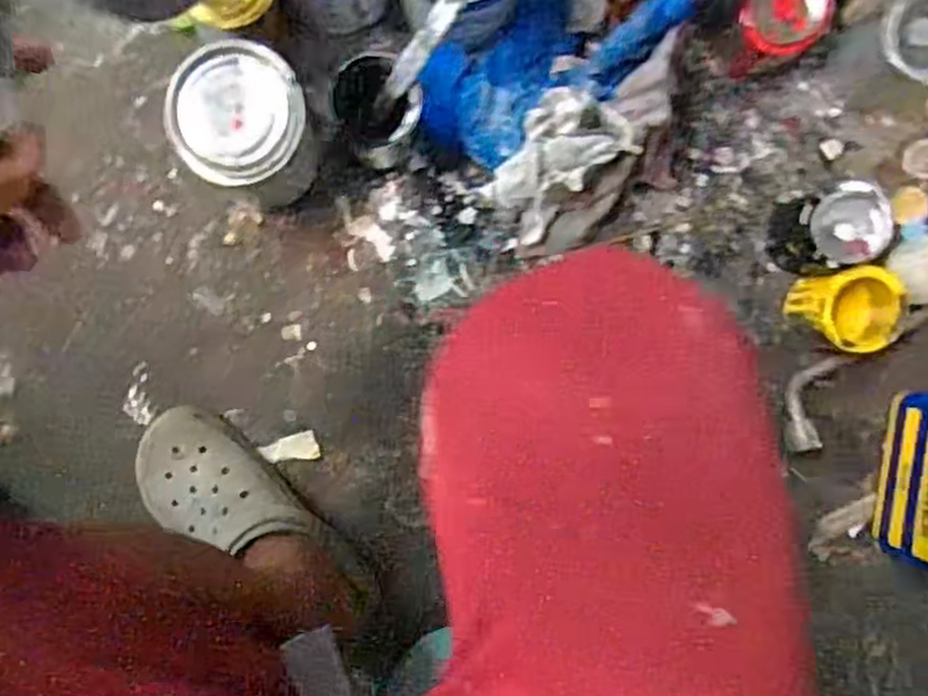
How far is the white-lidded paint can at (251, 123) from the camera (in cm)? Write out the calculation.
Endpoints: (245, 39), (245, 201)
Physical size ≈ 14.1 cm
Apparent size = 201 − 39 = 162 px
Focal length ≈ 750 px
Depth = focal length × physical size / apparent size = 750 × 14.1 / 162 = 65.3 cm
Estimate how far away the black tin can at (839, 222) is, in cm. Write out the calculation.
Endpoints: (765, 243), (895, 217)
Physical size ≈ 12.1 cm
Apparent size = √((895 − 765)² + (243 − 217)²) = 133 px
Depth = focal length × physical size / apparent size = 750 × 12.1 / 133 = 68.2 cm
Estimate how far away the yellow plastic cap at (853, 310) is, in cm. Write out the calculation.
Endpoints: (782, 310), (908, 310)
Physical size ≈ 11.7 cm
Apparent size = 908 − 782 = 126 px
Depth = focal length × physical size / apparent size = 750 × 11.7 / 126 = 69.6 cm
